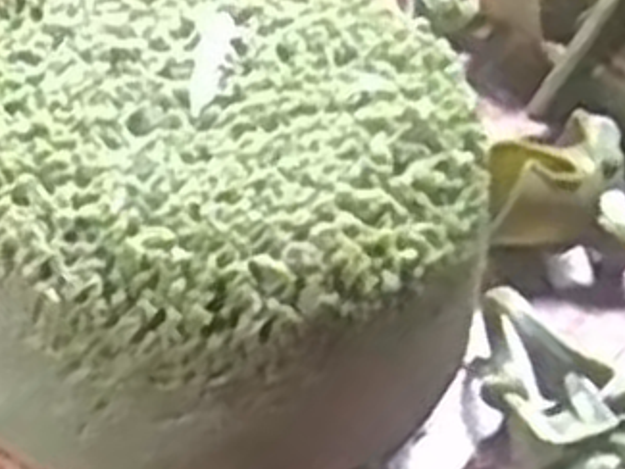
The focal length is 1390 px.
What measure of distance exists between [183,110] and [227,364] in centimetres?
4.8

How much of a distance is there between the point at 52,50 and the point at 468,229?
0.264 feet

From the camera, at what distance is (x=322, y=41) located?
259mm

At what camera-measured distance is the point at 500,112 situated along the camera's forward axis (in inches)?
12.89

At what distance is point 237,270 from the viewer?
0.722 ft

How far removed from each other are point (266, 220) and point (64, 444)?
0.173 feet

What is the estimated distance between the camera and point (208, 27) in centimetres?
25.6

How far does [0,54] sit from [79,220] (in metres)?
0.045

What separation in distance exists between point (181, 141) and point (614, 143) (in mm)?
110

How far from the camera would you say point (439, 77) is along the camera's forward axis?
260mm

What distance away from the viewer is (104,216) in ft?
0.730

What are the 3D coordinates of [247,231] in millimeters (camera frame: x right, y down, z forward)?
(-10, 0, 223)

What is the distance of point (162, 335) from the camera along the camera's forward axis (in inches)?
8.60

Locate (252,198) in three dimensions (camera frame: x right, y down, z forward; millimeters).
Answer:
(-10, -6, 229)

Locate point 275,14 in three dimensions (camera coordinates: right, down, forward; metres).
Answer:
(-0.007, -0.041, 0.262)

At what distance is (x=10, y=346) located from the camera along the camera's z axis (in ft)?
0.743

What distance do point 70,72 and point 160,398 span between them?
63mm

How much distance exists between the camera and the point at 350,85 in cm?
25.3
